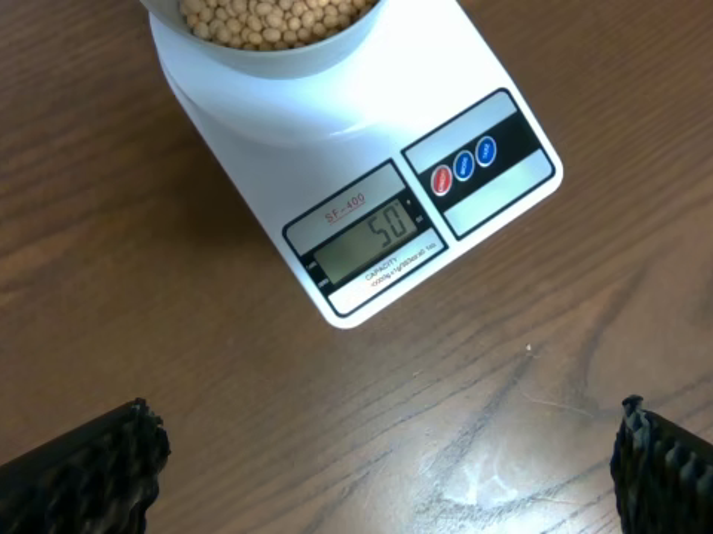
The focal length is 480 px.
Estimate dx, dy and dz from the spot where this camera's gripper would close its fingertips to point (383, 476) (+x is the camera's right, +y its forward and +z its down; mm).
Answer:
(8, 158, 77)

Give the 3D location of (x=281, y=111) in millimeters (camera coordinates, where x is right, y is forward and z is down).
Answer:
(-35, 232, -74)

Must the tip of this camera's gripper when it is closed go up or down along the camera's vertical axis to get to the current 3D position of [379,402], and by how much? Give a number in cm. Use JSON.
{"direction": "down", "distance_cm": 3.9}

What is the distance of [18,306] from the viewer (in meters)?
0.263

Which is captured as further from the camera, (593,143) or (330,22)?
(593,143)

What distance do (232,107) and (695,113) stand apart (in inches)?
10.42

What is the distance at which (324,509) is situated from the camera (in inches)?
9.92

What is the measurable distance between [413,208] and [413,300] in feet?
0.165

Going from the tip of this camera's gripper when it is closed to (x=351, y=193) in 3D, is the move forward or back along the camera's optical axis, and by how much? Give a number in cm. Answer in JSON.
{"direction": "forward", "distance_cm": 15.1}

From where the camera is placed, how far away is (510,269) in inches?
10.36

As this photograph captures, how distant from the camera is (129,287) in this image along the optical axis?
264 millimetres

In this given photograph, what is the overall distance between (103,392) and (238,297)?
0.275 feet

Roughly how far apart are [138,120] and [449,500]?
26.5 cm

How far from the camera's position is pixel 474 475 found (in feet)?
0.830

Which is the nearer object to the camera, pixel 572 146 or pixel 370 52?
pixel 370 52

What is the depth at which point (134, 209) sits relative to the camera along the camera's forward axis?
0.877 feet

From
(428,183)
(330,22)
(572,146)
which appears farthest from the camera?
(572,146)

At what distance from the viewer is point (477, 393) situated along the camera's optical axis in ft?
0.843

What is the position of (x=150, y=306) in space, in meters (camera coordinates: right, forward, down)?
(-0.108, 0.263, 0.021)

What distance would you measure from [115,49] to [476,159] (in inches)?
8.19

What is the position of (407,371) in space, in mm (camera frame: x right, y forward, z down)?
(28, 258, 56)

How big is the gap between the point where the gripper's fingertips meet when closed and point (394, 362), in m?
0.165

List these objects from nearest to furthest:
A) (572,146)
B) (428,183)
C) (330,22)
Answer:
(330,22), (428,183), (572,146)

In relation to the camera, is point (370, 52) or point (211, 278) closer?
point (370, 52)

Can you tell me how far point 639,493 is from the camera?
0.087m

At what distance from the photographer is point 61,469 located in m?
0.074

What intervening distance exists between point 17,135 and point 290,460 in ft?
0.745
